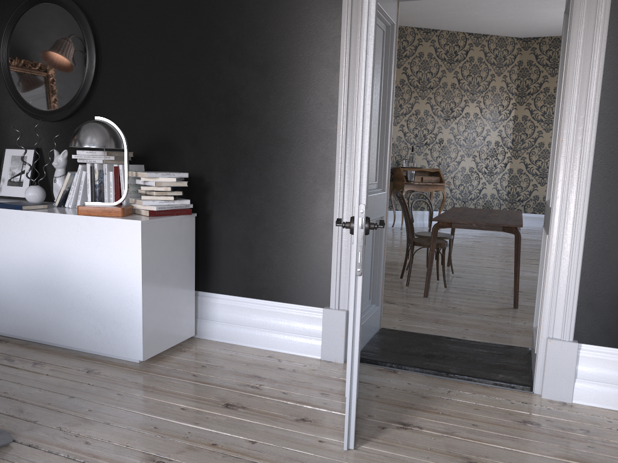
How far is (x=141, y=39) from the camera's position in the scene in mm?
3663

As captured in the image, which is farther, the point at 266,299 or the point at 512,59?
the point at 512,59

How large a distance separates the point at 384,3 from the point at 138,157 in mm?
1957

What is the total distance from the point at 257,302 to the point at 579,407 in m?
1.99

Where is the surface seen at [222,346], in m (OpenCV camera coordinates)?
(-0.58, 0.70, 3.60)

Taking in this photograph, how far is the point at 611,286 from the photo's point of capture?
9.21 ft

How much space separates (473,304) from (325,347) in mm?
2077

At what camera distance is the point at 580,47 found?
2.71 meters

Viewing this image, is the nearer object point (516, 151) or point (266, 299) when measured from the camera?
point (266, 299)

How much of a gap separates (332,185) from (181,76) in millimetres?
1283

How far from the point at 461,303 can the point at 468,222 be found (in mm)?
749

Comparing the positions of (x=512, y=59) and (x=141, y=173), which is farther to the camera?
(x=512, y=59)

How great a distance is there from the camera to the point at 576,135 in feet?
9.09

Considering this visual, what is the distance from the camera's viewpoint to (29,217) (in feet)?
11.0

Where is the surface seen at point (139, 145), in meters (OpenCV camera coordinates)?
(-1.19, -0.68, 3.78)

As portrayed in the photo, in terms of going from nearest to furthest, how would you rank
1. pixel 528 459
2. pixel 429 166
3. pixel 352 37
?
pixel 528 459 → pixel 352 37 → pixel 429 166

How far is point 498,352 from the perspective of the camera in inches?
141

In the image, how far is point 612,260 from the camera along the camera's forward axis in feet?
9.15

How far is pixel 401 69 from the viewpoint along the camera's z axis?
411 inches

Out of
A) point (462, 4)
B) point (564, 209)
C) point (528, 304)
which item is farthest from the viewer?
point (462, 4)

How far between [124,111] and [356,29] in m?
1.75

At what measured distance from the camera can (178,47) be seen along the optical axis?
3566 millimetres

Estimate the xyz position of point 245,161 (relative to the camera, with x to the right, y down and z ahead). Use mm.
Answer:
(-411, -524, 3490)
